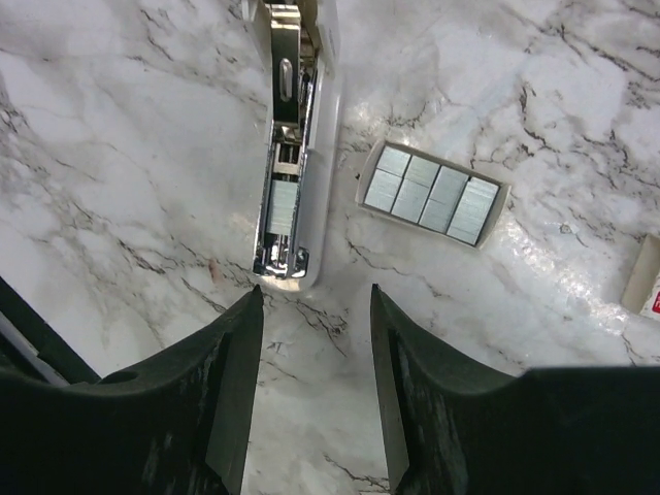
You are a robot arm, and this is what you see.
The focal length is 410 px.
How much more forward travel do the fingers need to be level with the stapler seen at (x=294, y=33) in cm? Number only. 6.5
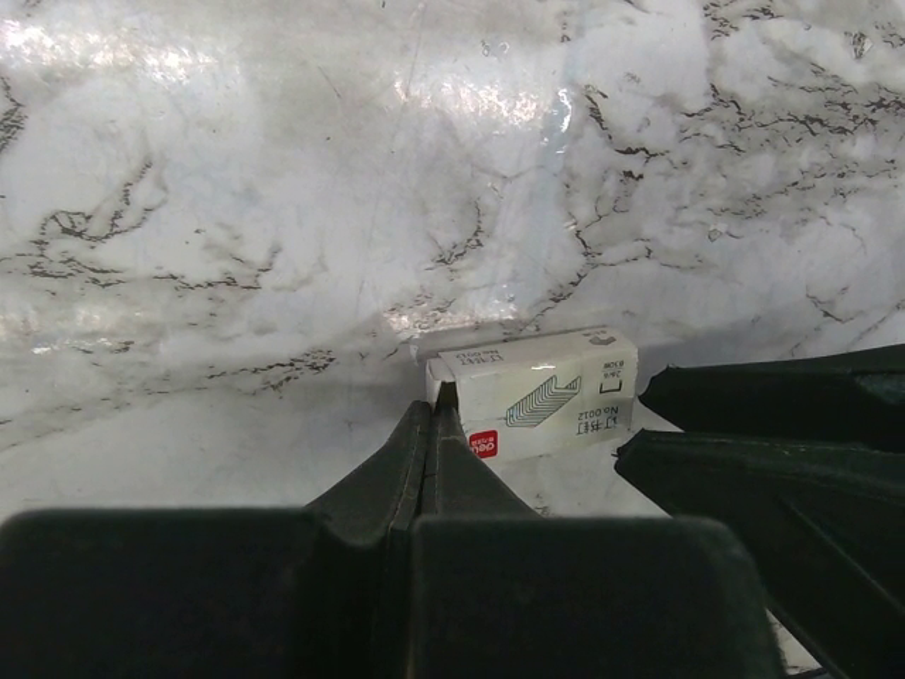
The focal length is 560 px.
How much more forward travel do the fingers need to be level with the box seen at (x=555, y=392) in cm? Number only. 0.6
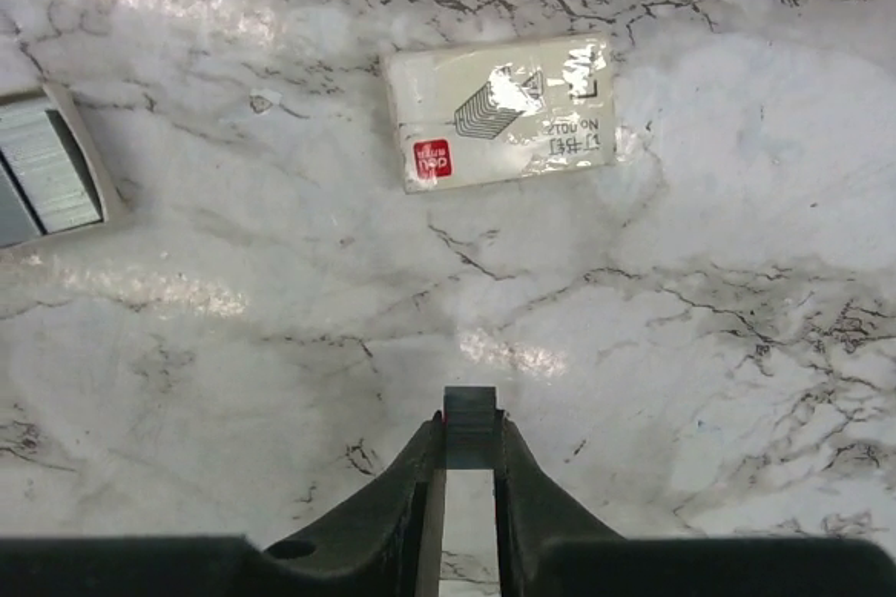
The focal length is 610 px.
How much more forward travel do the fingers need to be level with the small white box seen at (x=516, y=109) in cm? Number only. 5.6
